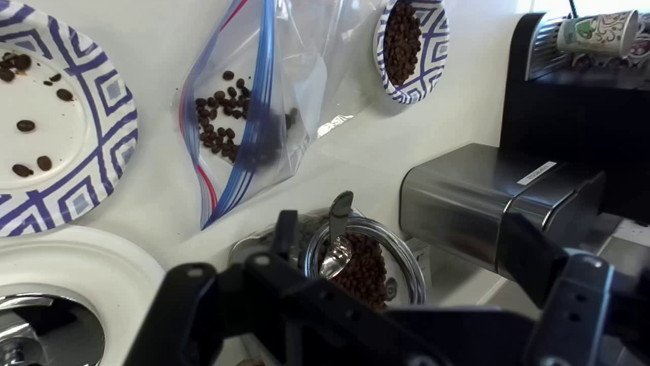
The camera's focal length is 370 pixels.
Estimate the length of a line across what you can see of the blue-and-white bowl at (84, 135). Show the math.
True size ≈ 13.4 cm
Edges: (69, 26), (69, 221)
Size in pixels = 221 − 26 = 195 px
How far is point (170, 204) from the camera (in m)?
0.358
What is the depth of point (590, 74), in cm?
73.1
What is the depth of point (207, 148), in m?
0.366
